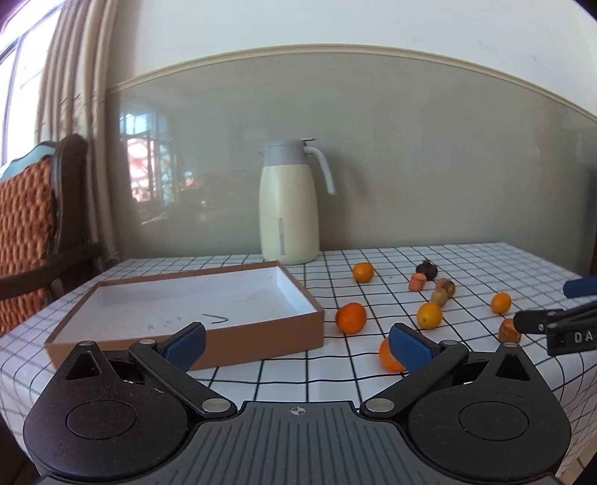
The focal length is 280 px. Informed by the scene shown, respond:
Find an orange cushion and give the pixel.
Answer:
(26, 231)

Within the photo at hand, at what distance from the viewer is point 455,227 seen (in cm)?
72.2

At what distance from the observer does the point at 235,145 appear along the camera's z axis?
68.4 centimetres

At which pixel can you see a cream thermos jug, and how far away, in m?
(289, 209), 0.581 m

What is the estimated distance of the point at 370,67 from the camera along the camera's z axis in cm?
61.7

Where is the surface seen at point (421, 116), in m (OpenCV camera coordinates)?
(0.344, -0.391, 0.648)

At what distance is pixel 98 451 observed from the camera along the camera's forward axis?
0.116 feet

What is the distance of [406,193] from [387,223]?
3.92 inches

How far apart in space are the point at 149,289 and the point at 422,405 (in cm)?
46.7

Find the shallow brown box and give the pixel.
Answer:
(261, 336)

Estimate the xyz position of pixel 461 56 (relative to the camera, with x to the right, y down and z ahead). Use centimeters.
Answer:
(51.8, -64.0, 59.2)

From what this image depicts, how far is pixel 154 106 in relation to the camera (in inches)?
25.61

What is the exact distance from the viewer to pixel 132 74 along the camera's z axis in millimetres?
632

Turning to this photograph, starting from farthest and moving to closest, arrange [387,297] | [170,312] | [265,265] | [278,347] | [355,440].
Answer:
[265,265]
[387,297]
[170,312]
[278,347]
[355,440]

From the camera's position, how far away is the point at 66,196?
0.56m

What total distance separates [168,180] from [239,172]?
212mm

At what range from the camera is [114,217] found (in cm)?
73.6

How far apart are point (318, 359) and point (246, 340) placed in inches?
3.11

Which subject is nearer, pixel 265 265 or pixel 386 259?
pixel 265 265

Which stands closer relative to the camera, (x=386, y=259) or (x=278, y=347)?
(x=278, y=347)
